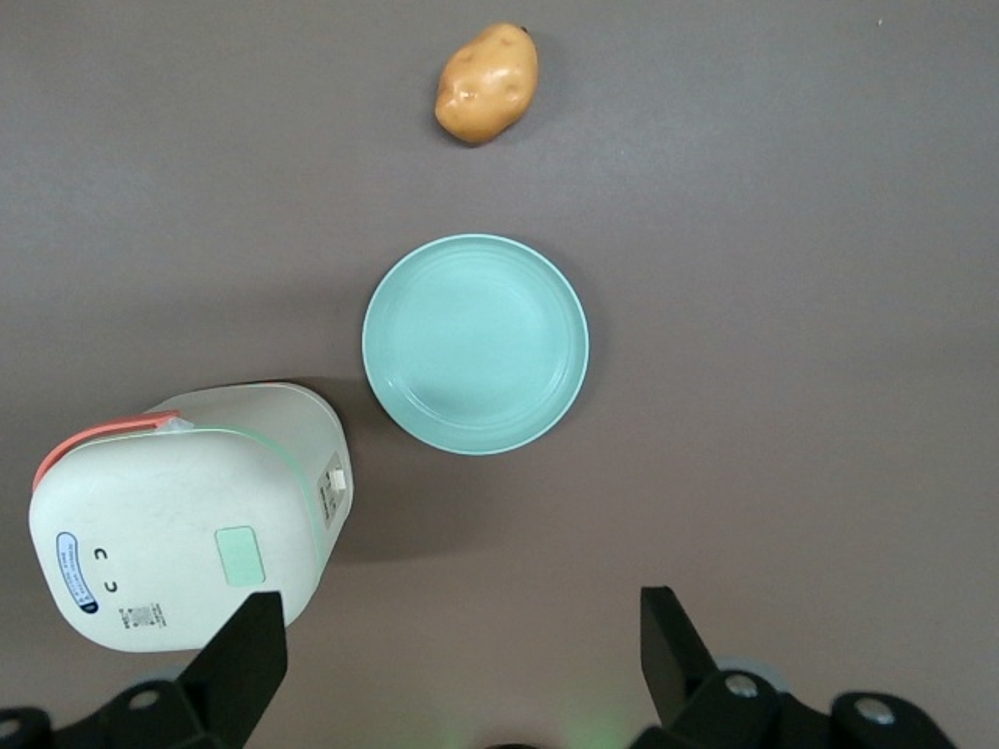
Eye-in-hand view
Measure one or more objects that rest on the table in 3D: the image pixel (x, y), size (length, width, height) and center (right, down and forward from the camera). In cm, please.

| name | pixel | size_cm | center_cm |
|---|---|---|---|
| yellow potato | [489, 83] | [8.9, 6.5, 4.8] | [-0.9, -22.5, 47.4] |
| turquoise plate | [473, 344] | [19.5, 19.4, 1.7] | [-2.1, -2.5, 54.6] |

